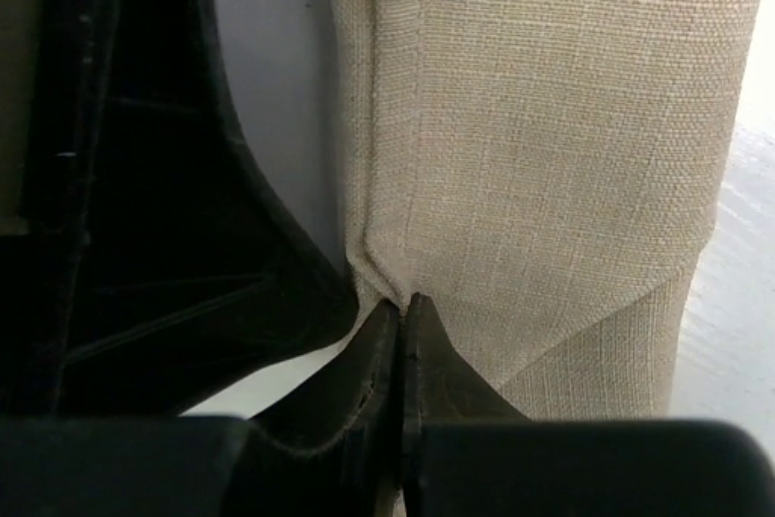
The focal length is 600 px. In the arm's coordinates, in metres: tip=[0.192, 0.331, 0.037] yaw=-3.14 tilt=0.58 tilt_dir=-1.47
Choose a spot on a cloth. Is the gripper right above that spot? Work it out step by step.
Cloth: pixel (543, 26)
Where the gripper would land: (407, 309)
Offset right in the picture ≈ 0.030 m
Offset up in the picture ≈ 0.067 m
Picture right, in the arm's axes = (cos(yaw), sin(yaw)) = (cos(-3.14), sin(-3.14)) = (-1.000, -0.002)
Picture up, in the arm's axes = (-sin(yaw), cos(yaw)) = (0.002, -1.000)
Move = offset right × picture right + offset up × picture up = 0.030 × (-1.000, -0.002) + 0.067 × (0.002, -1.000) = (-0.030, -0.067) m
Goal = tip + move = (0.192, 0.331) + (-0.030, -0.067) = (0.162, 0.264) m
Length of the move = √((-0.030)² + (-0.067)²) = 0.073 m
Lined up (within 0.02 m)? 0.073 ≥ 0.02, so no
